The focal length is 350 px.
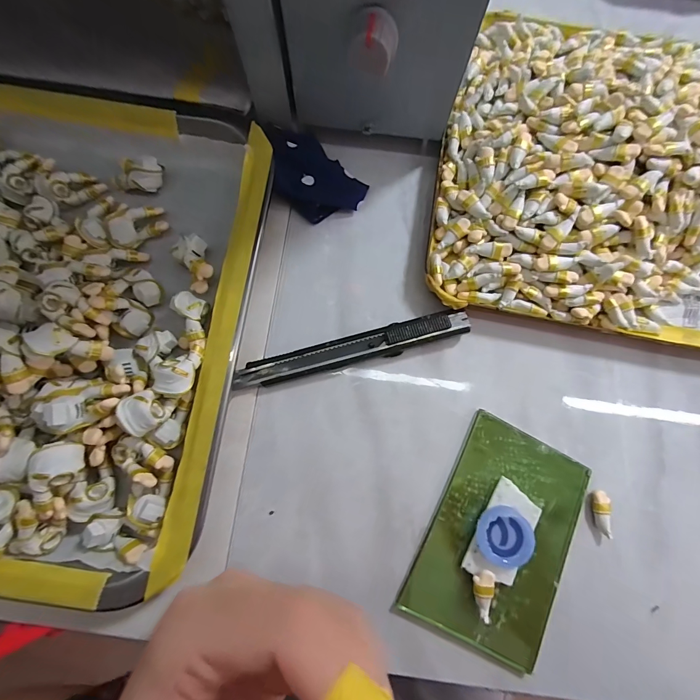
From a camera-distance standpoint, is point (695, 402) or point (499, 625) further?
point (695, 402)

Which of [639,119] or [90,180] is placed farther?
[90,180]

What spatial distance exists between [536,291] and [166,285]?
0.203 m

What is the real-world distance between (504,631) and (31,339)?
25.4 cm

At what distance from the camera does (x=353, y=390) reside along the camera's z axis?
7.68 inches

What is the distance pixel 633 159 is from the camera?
0.181 metres

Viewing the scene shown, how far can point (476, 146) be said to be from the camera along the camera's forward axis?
20.1 centimetres

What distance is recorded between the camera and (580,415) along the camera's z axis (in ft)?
0.635

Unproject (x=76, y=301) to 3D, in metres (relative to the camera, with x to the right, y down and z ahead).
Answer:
(-0.133, -0.024, 0.172)

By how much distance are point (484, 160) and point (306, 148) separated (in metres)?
0.104

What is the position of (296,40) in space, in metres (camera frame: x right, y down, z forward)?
(-0.026, -0.147, 0.168)

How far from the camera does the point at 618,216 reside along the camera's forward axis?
0.589 feet

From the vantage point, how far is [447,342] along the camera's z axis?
0.201 metres

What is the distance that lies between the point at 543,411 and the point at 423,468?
7.4cm

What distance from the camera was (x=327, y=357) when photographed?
7.59 inches

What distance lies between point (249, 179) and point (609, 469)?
0.251 m

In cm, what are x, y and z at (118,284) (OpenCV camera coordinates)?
(-12.0, -3.4, 18.2)

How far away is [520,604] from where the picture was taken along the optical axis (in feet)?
0.562

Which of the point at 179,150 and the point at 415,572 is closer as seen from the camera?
the point at 415,572

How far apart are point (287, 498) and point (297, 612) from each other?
90mm

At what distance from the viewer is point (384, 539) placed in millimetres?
181
